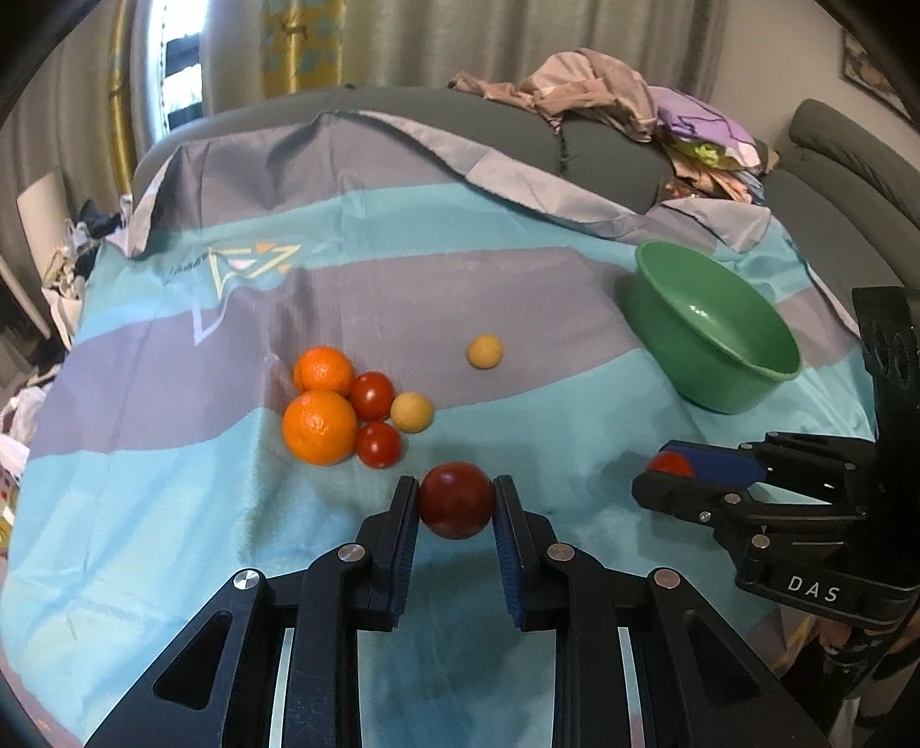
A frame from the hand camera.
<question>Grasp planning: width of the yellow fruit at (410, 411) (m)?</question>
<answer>0.027m</answer>
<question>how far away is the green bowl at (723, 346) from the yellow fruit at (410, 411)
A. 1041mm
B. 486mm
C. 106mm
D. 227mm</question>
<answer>D</answer>
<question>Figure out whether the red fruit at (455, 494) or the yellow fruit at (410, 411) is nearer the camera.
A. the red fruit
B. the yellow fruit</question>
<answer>A</answer>
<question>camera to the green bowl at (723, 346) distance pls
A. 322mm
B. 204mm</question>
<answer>B</answer>
